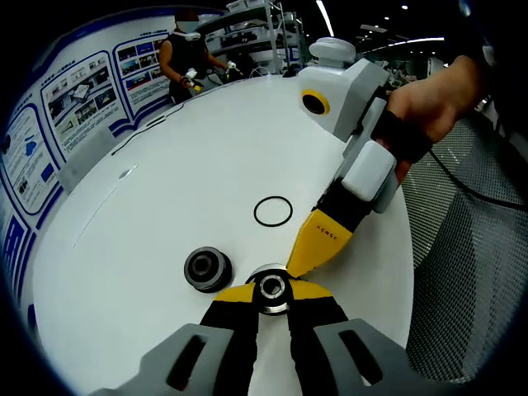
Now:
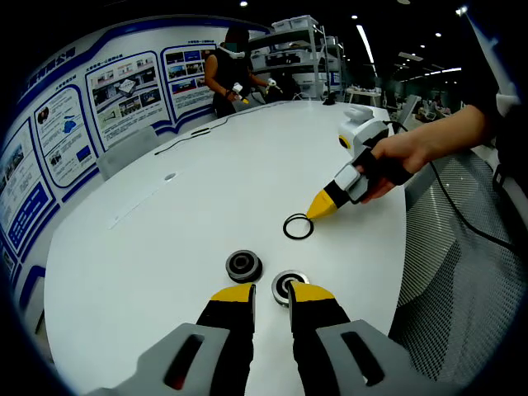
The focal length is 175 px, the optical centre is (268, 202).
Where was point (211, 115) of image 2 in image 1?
[169, 105]
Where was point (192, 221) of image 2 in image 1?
[146, 219]
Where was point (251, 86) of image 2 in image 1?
[207, 68]
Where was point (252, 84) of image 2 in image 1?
[208, 66]
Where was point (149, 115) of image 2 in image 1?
[106, 117]
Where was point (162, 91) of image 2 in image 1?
[117, 90]
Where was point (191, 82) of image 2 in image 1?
[146, 75]
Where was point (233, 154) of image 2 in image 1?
[188, 136]
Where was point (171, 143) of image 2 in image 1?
[127, 139]
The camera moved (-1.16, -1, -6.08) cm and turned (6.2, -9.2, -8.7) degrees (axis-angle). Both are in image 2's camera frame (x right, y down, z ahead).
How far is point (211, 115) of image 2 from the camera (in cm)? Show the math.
In image 1: (169, 105)
Lens distortion: too large to triangulate
Estimated depth ≈ 233.4 cm
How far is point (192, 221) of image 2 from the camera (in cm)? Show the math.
In image 1: (146, 219)
Lens distortion: too large to triangulate
Estimated depth ≈ 30.5 cm
